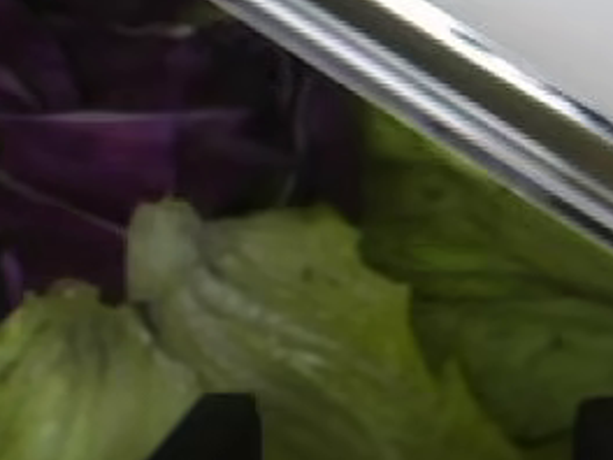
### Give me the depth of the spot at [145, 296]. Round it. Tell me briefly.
From the lens, the spot at [145, 296] is about 14 cm away.

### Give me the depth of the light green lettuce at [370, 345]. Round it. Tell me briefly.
From the lens, the light green lettuce at [370, 345] is about 12 cm away.

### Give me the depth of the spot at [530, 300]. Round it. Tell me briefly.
From the lens, the spot at [530, 300] is about 14 cm away.

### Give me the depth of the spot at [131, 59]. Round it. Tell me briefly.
From the lens, the spot at [131, 59] is about 14 cm away.

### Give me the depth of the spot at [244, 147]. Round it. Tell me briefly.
From the lens, the spot at [244, 147] is about 13 cm away.

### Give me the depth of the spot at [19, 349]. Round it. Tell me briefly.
From the lens, the spot at [19, 349] is about 15 cm away.

